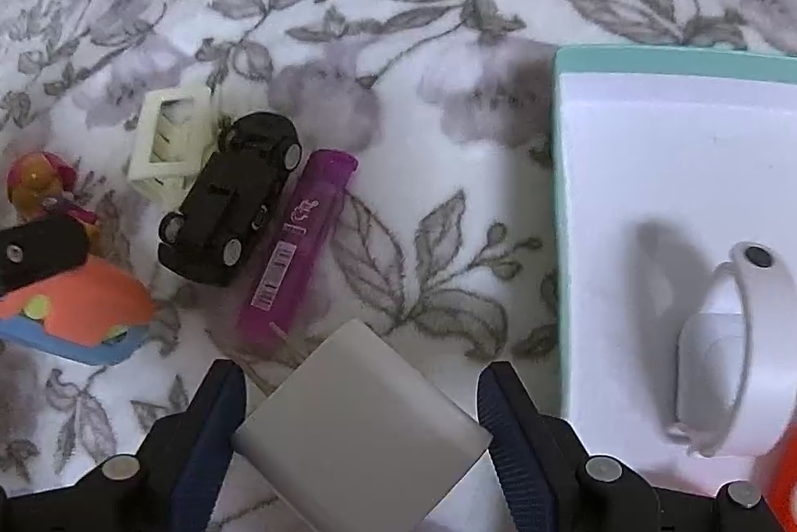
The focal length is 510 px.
How much does the black toy car measure along its longest side? Use a full sentence.
Answer: The span of the black toy car along its longest direction is 7.5 cm.
From where this photo was taken, how far away is the black toy car? Use a full sentence.
Answer: In this image, the depth of the black toy car is roughly 17.9 cm.
